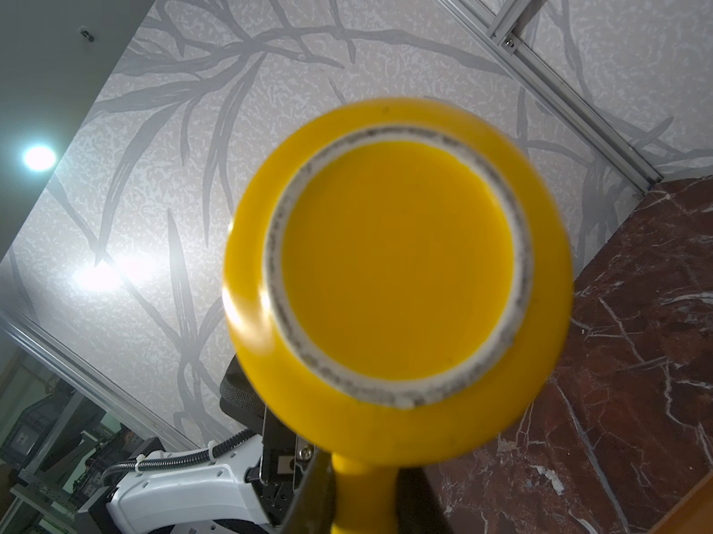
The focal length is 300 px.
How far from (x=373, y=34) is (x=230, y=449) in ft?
2.205

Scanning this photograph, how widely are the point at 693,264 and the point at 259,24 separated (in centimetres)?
78.9

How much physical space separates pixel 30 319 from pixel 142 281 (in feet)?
0.879

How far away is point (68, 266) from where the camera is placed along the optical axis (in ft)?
2.133

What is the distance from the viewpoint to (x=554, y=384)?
0.454 metres

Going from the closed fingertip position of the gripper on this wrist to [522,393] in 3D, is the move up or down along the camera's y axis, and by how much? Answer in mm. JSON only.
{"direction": "up", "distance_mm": 29}

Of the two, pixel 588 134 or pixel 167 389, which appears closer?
pixel 588 134

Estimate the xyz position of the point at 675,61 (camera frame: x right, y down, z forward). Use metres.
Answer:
(0.436, -0.263, 0.406)

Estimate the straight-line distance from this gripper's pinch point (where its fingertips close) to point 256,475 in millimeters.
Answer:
238

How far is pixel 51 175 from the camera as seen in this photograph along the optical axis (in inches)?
24.69

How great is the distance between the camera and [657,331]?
0.374m

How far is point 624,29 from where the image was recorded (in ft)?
1.375

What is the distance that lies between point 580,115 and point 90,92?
942 mm

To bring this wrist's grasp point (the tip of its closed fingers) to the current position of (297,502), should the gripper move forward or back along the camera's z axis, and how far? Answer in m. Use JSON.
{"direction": "back", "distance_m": 0.031}

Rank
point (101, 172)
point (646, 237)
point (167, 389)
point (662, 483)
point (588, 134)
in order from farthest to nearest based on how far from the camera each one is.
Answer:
point (167, 389) → point (101, 172) → point (588, 134) → point (646, 237) → point (662, 483)

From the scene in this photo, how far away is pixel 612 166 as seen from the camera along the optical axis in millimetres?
591

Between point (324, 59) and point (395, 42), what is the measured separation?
0.140m

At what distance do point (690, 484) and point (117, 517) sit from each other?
0.550 metres

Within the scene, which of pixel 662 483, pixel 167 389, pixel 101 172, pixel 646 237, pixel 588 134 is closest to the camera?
pixel 662 483

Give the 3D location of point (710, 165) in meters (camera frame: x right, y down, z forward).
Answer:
(0.577, -0.154, 0.481)

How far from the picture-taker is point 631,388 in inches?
14.09

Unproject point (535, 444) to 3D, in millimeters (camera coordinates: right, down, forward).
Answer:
(254, 236, 418)

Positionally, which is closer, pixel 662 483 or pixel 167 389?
pixel 662 483

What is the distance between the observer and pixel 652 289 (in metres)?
0.416

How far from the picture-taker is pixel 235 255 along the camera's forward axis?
0.210 feet

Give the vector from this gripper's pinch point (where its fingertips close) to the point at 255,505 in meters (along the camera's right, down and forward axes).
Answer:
(-0.092, 0.154, 0.181)
